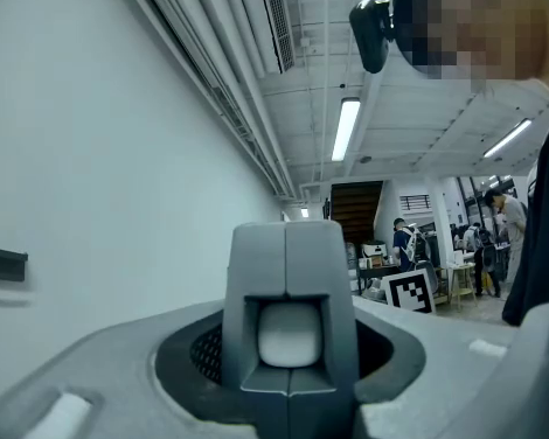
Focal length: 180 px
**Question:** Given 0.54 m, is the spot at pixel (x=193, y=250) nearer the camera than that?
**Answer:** no

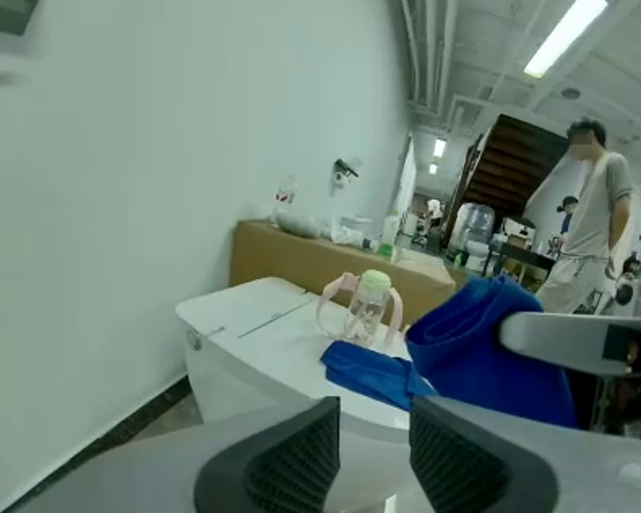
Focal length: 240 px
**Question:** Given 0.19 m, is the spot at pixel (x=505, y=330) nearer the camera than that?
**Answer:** yes

